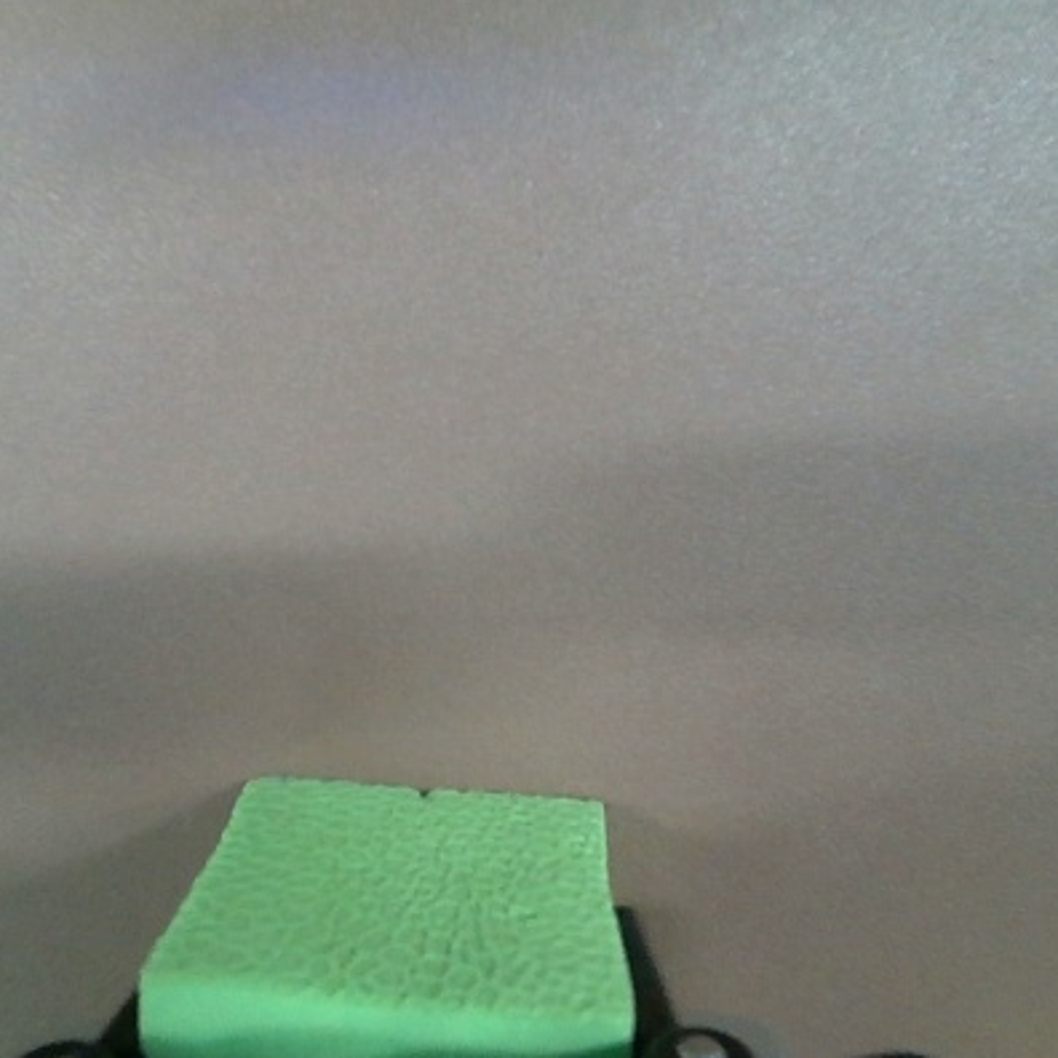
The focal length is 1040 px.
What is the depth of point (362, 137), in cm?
15.4
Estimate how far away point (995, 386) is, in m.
0.157
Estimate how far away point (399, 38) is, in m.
0.151
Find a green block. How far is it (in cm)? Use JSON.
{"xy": [386, 989], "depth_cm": 11.8}
